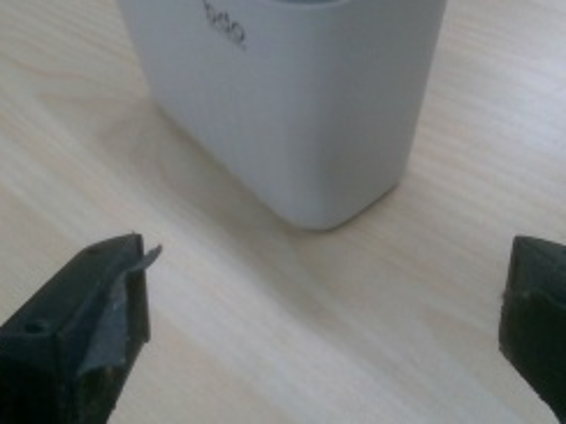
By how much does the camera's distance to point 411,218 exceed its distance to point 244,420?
Around 4.8 cm
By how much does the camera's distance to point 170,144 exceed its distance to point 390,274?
Around 5.1 cm
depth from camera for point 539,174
Around 23.9 cm
